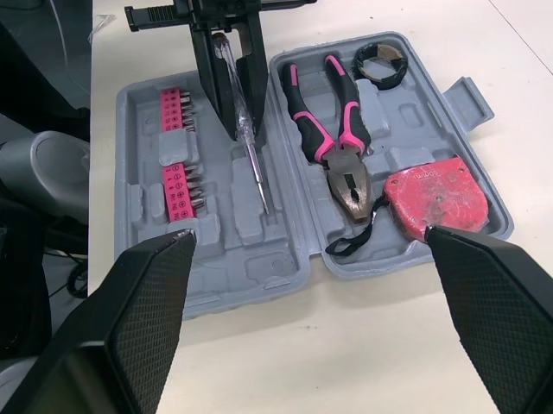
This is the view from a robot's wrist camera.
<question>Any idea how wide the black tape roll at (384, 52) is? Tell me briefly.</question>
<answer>My estimate is 4.4 centimetres.</answer>
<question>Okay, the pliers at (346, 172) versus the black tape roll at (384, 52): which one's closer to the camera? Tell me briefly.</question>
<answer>The pliers is nearer the lens.</answer>
